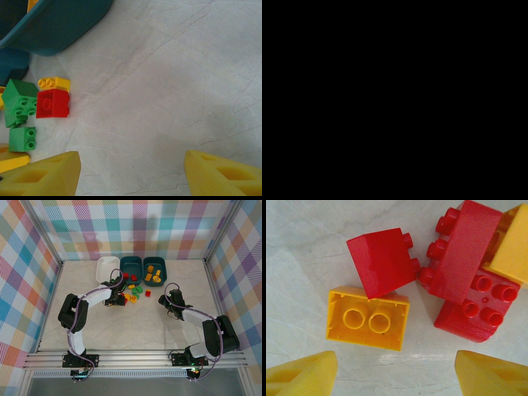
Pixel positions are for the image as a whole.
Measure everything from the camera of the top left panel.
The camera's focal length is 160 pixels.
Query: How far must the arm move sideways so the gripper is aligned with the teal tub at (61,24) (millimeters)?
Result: The left/right displacement of the teal tub at (61,24) relative to the tool tip is 70 millimeters left.
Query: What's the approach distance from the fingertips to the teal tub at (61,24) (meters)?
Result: The remaining forward travel before the fingers are even with the teal tub at (61,24) is 0.11 meters.
